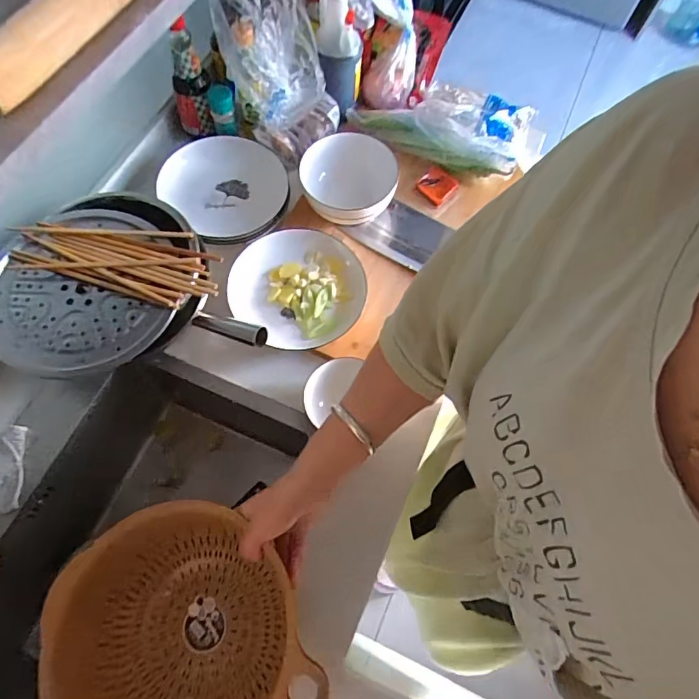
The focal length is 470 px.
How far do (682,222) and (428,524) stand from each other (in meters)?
0.518

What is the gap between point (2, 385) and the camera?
689 mm

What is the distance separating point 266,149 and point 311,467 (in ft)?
1.993

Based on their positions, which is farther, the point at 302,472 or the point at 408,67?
the point at 408,67

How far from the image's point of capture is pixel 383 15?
86.2 centimetres

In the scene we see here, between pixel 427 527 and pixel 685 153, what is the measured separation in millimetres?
543

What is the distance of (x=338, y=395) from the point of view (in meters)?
0.649

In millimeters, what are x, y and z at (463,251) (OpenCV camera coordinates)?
(87, -75, 359)

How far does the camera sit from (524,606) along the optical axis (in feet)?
1.113

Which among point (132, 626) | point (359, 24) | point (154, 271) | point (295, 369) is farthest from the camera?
point (359, 24)

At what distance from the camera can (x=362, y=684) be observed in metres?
0.564

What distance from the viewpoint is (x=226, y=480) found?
35.14 inches

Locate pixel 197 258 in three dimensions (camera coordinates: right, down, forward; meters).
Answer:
(-0.205, -0.123, 0.637)

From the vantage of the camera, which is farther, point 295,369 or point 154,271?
point 295,369

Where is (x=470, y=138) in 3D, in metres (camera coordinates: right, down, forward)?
(0.217, -0.380, 0.846)

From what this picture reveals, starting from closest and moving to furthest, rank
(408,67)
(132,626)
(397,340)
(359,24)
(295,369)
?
(397,340), (132,626), (295,369), (359,24), (408,67)

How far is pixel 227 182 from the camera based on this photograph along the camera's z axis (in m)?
0.817

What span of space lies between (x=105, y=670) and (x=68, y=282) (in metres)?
0.454

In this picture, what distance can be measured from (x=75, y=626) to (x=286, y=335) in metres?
0.415

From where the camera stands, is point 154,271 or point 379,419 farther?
point 154,271

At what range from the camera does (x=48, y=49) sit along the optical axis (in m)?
0.283

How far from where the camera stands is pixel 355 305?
71.2 centimetres

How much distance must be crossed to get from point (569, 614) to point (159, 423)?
2.459 feet
